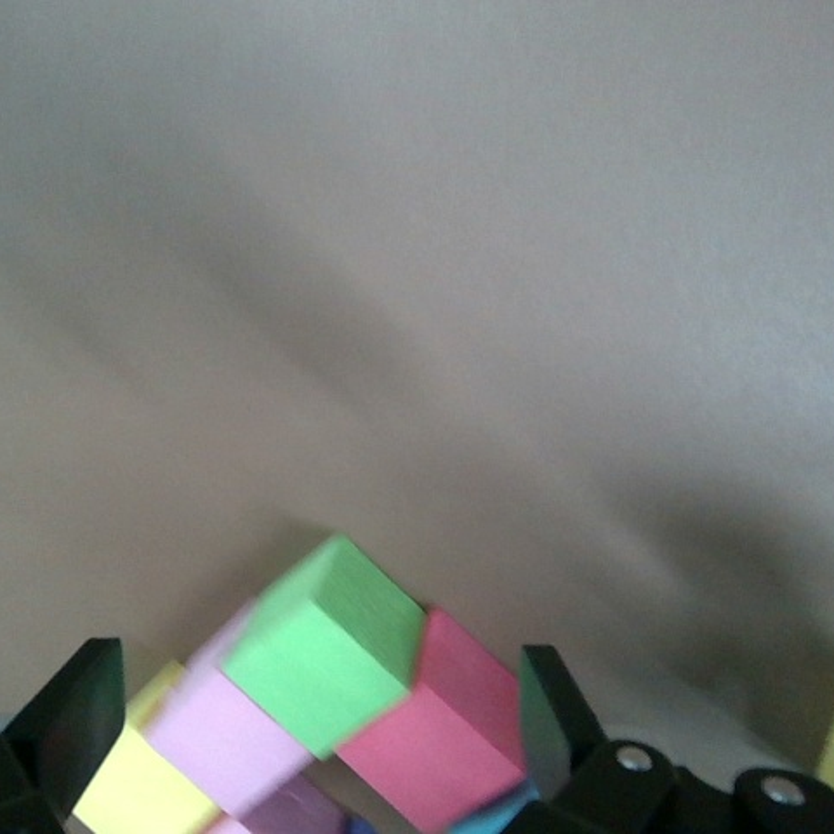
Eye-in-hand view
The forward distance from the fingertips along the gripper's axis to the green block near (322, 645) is one hundred fourteen millimetres.
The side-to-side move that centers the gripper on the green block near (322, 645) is eight millimetres left.
